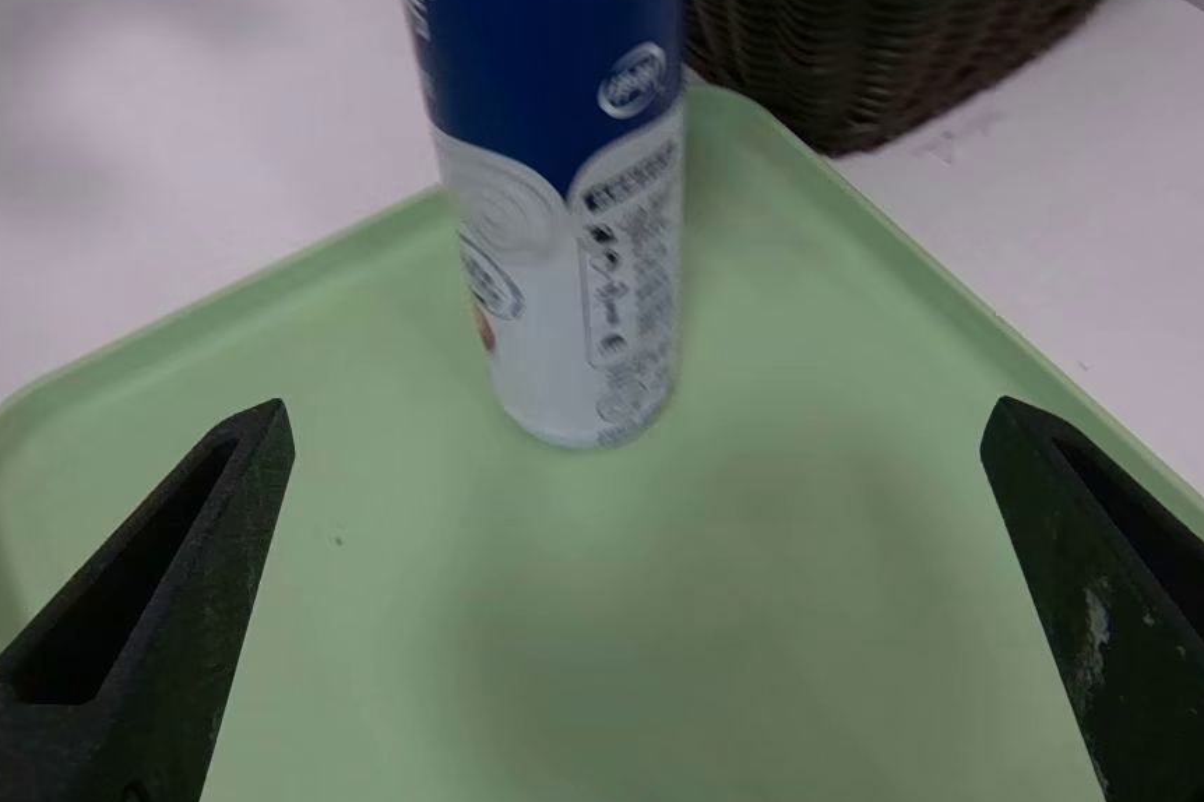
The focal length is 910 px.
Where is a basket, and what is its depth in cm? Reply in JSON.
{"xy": [856, 39], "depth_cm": 24.1}
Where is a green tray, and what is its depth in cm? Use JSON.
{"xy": [651, 710], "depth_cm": 21.3}
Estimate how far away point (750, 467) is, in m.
0.24
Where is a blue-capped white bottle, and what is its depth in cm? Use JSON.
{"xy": [545, 32], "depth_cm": 13.5}
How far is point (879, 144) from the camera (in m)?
0.30
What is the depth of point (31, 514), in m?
0.25
